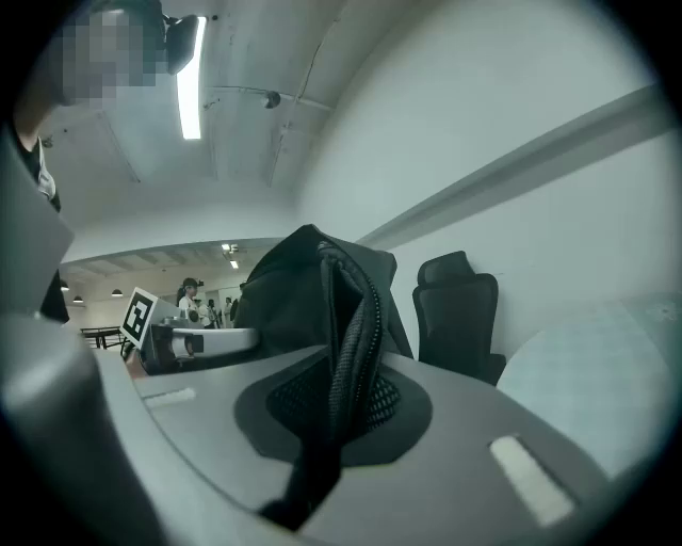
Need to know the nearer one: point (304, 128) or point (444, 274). point (444, 274)
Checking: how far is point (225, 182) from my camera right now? 2.16 metres
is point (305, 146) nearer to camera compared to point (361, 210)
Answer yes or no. no
